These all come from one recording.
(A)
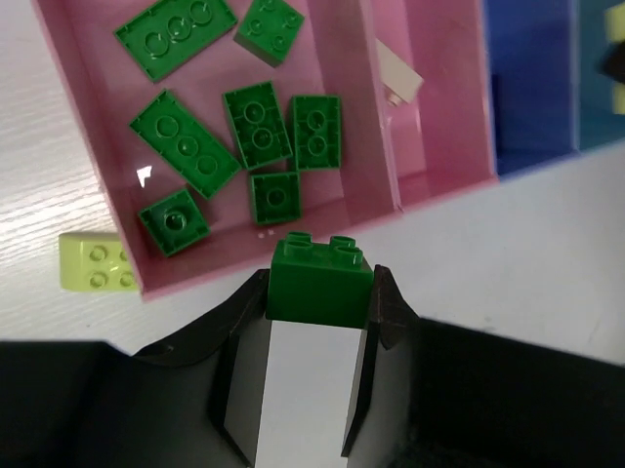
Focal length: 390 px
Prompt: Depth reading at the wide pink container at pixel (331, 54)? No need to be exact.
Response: 0.25 meters

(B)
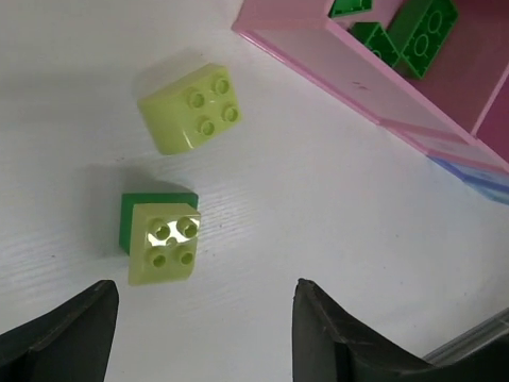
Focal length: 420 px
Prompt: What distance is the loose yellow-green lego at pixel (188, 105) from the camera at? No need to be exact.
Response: 0.21 meters

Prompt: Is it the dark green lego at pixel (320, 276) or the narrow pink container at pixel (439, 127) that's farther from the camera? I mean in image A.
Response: The narrow pink container

